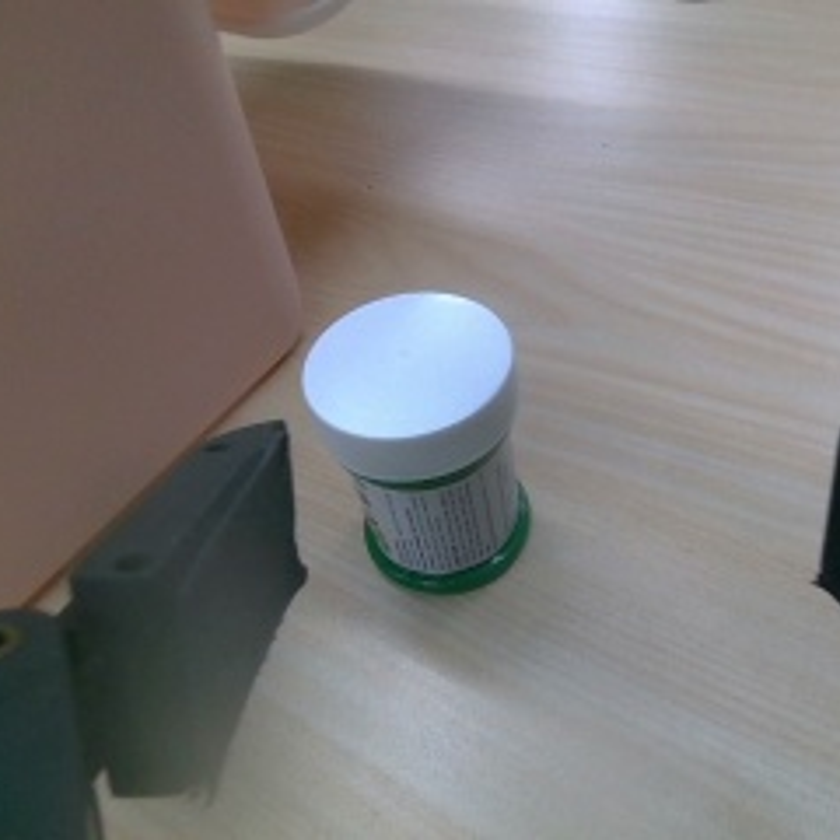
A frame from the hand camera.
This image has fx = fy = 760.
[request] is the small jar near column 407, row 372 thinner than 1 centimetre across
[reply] no
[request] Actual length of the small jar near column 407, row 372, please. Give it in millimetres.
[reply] 64 millimetres
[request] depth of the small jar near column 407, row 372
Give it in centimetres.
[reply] 13.9 centimetres
